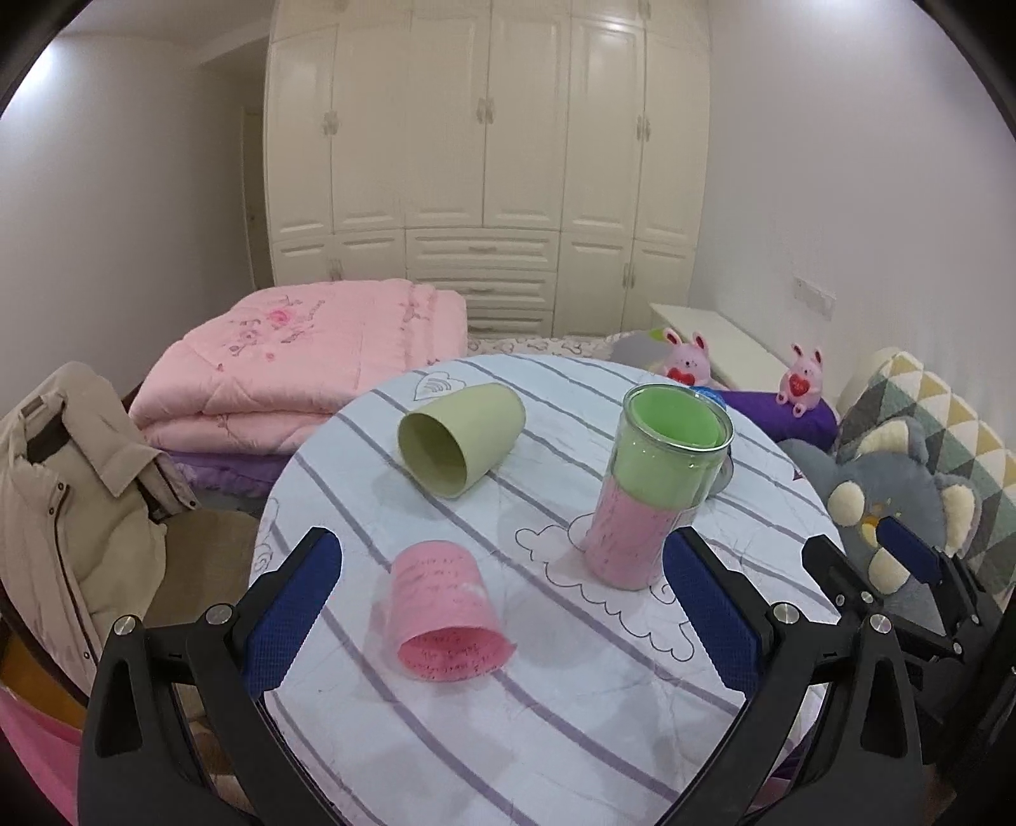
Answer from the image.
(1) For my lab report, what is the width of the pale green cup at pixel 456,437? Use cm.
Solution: roughly 7.1 centimeters
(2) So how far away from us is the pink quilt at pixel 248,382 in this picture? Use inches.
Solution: roughly 30.4 inches
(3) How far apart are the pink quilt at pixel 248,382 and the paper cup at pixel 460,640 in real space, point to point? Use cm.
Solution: roughly 82.1 centimeters
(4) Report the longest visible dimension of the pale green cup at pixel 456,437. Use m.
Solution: roughly 0.117 meters
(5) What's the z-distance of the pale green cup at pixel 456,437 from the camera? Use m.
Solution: roughly 0.289 meters
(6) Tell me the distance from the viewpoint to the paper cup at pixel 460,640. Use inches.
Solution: roughly 8.4 inches
